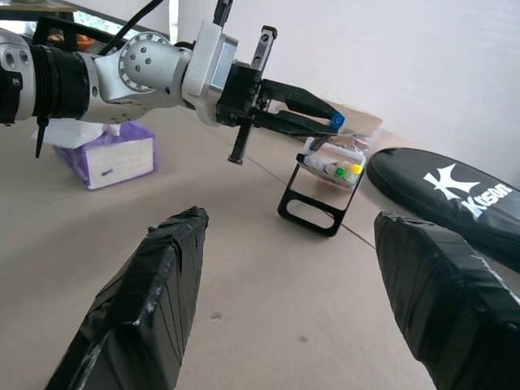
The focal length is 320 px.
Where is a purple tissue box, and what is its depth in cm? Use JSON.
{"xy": [112, 158], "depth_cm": 36.5}
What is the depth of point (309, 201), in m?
0.354
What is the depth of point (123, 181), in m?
0.390
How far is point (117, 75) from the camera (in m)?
0.273
